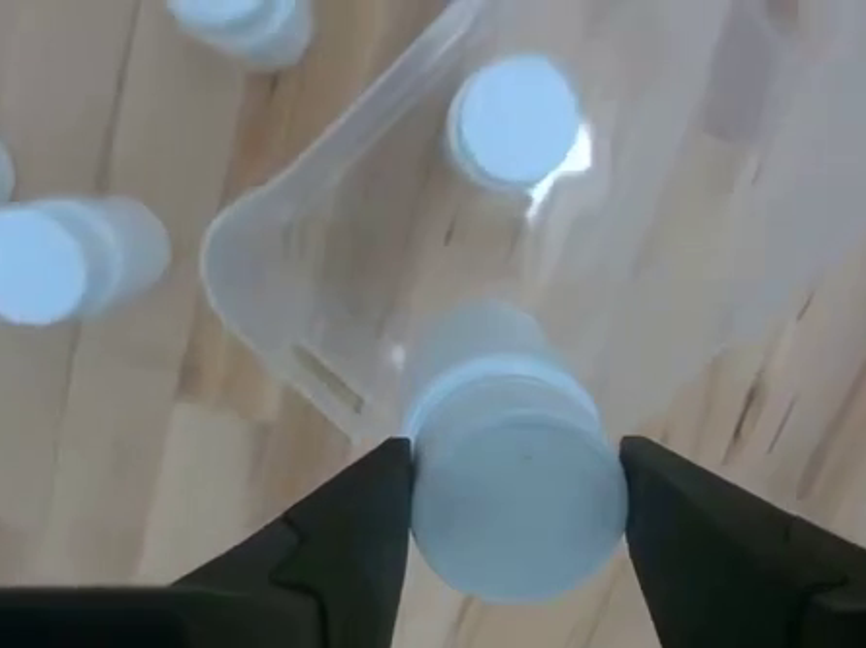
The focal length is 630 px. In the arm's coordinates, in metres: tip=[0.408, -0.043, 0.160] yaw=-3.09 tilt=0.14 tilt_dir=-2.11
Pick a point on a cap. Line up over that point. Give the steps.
Cap: at (513, 129)
Spot straight below the gripper: (518, 460)
Offset right in the image ≈ 0.013 m
Offset up in the image ≈ 0.064 m
Image right, in the arm's axes = (cos(yaw), sin(yaw)) = (cos(-3.09), sin(-3.09)) = (-0.999, -0.052)
Image up, in the arm's axes = (-sin(yaw), cos(yaw)) = (0.052, -0.999)
Move = offset right · image right + offset up · image up = 0.013 · (-0.999, -0.052) + 0.064 · (0.052, -0.999) = (-0.010, -0.065) m
New position = tip + move = (0.408, -0.043) + (-0.010, -0.065) = (0.398, -0.108) m
Length of the move = √((-0.010)² + (-0.065)²) = 0.066 m
Lined up before moving (within 0.02 m)? 0.066 ≥ 0.02, so no
